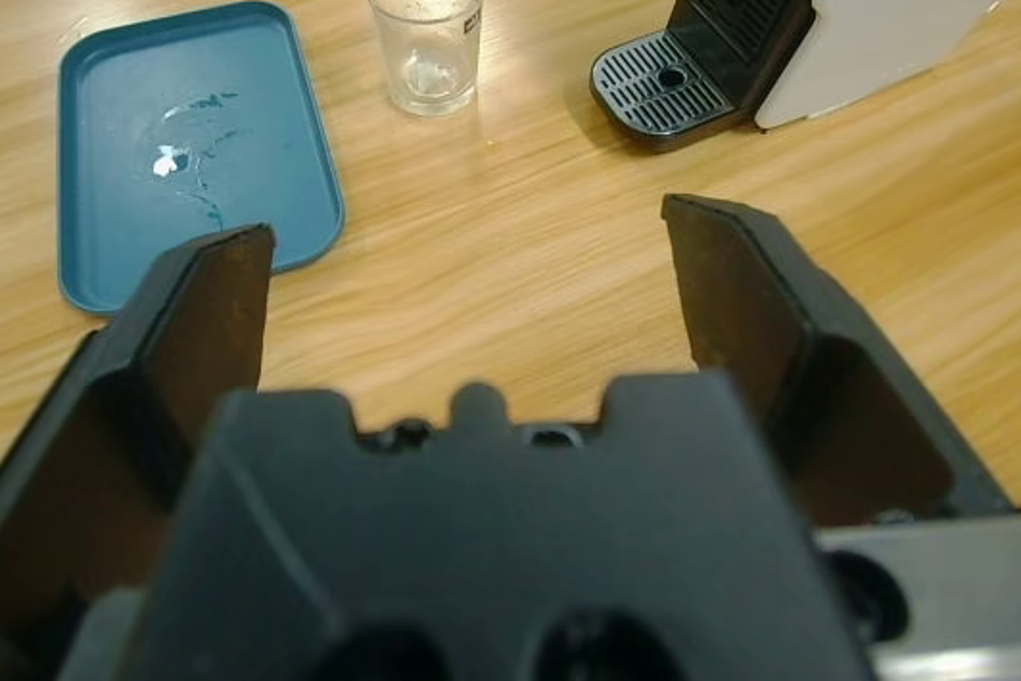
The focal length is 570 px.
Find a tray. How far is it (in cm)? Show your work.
Location: (190, 135)
Opposite edges: (59, 183), (320, 119)
Apparent size = sqrt((320 - 59)**2 + (183 - 119)**2) = 269 px
Physical size ~ 17.3 cm
Distance from the camera = focal length * physical size / apparent size = 570 * 17.3 / 269 = 36.7 cm
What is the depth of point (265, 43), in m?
0.433
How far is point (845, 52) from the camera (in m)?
0.345
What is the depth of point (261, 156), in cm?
38.7
